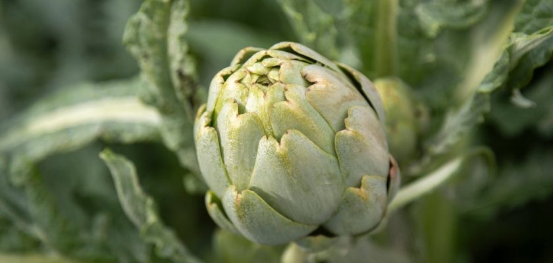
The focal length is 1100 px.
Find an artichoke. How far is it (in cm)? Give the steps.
Position in the image: (293, 146)
Endpoints: (218, 73), (376, 225)
Apparent size = √((376 − 218)² + (225 − 73)²) = 219 px
Actual size ≈ 9.5 cm
Depth = focal length × actual size / apparent size = 1100 × 9.5 / 219 = 47.7 cm
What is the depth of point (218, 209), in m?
0.49
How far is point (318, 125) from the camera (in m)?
0.47
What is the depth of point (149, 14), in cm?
55.2
